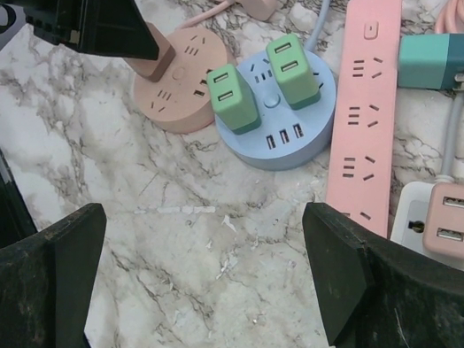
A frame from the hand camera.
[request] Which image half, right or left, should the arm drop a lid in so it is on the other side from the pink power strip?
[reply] Left
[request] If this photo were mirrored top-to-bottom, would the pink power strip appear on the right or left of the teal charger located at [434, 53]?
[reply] Left
